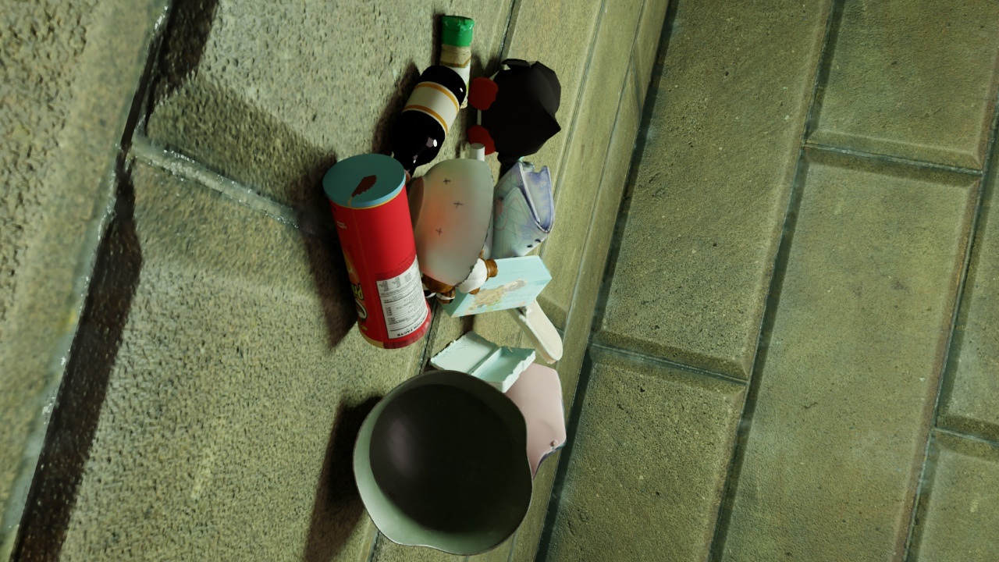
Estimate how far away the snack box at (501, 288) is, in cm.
112.0
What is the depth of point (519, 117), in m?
1.03
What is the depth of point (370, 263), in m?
0.73
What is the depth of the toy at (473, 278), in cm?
99.8
